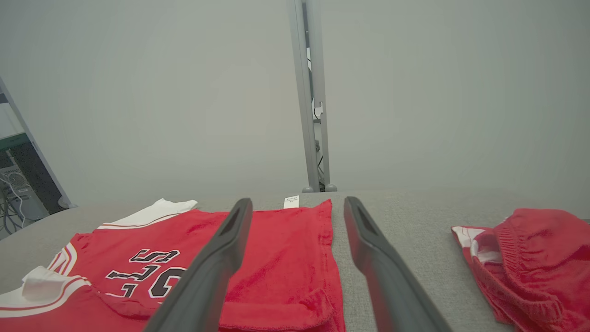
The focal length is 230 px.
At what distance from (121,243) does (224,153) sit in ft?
1.46

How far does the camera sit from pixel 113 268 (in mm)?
286

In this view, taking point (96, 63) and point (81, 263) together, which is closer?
point (81, 263)

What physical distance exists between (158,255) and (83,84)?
729 millimetres

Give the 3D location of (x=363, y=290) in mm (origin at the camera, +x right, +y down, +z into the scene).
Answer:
(69, 125, 220)

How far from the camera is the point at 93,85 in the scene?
70.7cm

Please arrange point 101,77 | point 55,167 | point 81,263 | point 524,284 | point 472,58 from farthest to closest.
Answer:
1. point 55,167
2. point 101,77
3. point 472,58
4. point 81,263
5. point 524,284

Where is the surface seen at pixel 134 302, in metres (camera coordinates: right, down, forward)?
(-0.161, 0.136, 0.214)

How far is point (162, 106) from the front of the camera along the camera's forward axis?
2.341 feet

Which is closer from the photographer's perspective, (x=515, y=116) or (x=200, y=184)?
(x=515, y=116)

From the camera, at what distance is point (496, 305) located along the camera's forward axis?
18.4 centimetres

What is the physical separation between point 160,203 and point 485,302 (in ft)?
1.83

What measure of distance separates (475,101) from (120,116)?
1048 millimetres

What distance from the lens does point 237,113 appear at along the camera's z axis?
69.9 cm

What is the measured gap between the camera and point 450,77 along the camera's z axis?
1.947 ft

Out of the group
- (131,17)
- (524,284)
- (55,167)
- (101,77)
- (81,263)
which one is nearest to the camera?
(524,284)

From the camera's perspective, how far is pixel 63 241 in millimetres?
380

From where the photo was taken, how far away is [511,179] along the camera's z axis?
0.66m

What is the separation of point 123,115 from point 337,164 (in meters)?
0.70

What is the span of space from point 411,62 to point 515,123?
0.33 m

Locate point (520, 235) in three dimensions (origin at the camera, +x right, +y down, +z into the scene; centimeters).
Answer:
(21.6, 6.6, 20.6)

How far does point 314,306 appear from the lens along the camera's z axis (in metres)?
0.19

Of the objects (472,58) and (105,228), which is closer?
(105,228)
